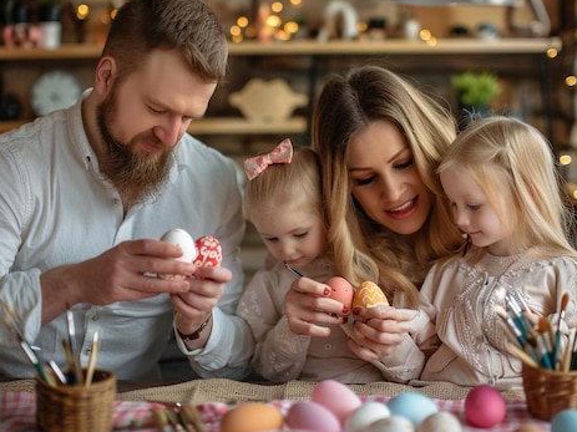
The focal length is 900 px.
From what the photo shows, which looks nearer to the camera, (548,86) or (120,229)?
(120,229)

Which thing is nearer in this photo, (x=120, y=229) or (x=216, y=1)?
(x=120, y=229)

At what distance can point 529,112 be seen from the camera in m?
4.78

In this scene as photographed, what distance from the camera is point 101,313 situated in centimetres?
216

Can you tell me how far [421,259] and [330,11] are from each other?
275cm

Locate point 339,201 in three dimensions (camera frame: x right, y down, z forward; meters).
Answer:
(0.12, -0.03, 2.04)

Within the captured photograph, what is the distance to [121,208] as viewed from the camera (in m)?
2.16

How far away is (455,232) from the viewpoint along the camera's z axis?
206 cm

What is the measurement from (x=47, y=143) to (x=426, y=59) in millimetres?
3065

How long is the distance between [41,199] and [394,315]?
865mm

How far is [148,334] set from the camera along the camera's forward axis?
2.23 m

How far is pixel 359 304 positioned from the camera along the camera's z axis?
6.14 ft

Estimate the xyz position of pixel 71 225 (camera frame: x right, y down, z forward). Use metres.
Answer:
(-0.51, 0.02, 2.11)

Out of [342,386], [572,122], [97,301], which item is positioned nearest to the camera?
[342,386]

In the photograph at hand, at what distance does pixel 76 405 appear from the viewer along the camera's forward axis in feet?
4.38

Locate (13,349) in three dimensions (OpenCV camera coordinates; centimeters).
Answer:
(-65, 31, 213)

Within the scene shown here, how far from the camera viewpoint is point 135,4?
2.10 meters

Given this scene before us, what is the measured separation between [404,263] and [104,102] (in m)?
0.80

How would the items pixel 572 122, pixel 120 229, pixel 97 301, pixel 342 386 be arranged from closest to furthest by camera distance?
pixel 342 386 → pixel 97 301 → pixel 120 229 → pixel 572 122

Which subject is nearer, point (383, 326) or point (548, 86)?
point (383, 326)

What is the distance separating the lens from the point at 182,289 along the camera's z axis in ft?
5.61

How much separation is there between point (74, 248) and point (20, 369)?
0.33 meters

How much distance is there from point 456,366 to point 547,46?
2.94 meters
